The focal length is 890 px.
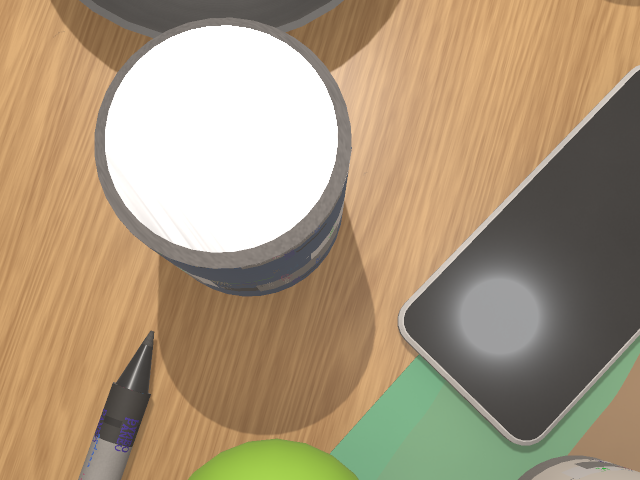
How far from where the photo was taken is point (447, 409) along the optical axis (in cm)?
34.7

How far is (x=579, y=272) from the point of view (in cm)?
34.6

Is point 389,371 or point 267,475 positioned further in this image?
point 389,371

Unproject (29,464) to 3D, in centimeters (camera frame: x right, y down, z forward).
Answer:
(-11.3, 8.7, 34.6)

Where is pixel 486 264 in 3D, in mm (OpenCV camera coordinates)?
(65, 10, 347)

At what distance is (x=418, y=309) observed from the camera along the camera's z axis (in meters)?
0.34

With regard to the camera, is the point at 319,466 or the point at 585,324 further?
the point at 585,324

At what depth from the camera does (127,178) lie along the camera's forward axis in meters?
0.25

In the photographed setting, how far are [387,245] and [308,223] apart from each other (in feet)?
0.37

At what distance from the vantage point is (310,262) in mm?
316

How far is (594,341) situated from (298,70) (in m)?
0.17

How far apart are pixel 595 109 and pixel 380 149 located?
0.09m

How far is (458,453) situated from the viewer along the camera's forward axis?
0.34 metres

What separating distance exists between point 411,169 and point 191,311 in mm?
106

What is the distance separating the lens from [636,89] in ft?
1.17

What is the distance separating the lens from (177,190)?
9.79 inches

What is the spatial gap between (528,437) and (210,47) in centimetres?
19.0

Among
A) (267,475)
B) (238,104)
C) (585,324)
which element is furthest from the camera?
(585,324)

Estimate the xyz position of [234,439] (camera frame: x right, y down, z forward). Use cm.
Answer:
(-3.3, 7.8, 34.7)

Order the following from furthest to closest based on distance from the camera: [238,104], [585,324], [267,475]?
1. [585,324]
2. [267,475]
3. [238,104]

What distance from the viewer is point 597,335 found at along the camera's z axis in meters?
0.34

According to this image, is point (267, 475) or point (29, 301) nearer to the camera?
point (267, 475)

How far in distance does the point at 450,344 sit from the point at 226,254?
0.418 ft
